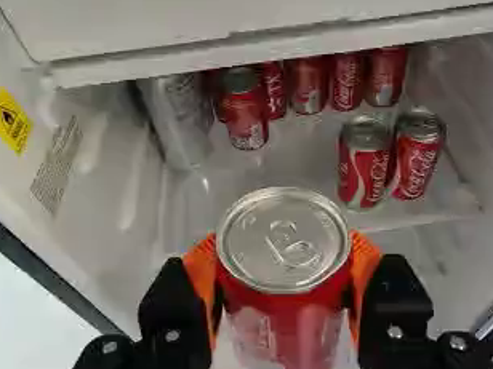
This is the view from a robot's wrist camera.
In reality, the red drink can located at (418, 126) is 45mm wide.
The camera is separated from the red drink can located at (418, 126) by 391mm.
